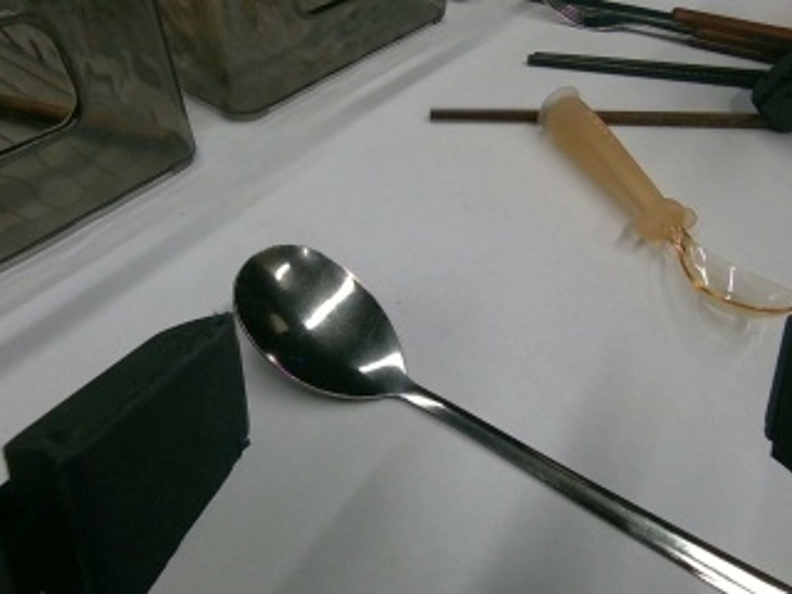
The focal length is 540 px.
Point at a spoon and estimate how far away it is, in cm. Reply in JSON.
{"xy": [741, 290], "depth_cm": 19.1}
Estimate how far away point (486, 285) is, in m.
0.177
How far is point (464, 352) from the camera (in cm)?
15.9
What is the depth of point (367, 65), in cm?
25.5
